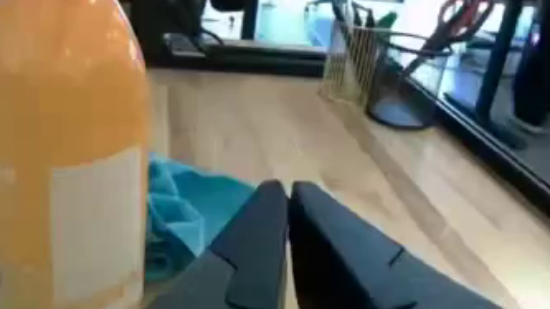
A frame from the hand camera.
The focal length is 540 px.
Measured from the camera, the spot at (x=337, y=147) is 58.3 cm away.
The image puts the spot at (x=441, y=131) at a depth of 66.5 cm.
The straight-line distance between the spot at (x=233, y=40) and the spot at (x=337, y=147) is 30.6 cm.
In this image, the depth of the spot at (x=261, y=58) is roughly 77.5 cm.
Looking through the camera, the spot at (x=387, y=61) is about 66.9 cm away.
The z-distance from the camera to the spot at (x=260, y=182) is 49.1 cm.
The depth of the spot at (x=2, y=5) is 21.8 cm.
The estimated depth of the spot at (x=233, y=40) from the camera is 80.7 cm.
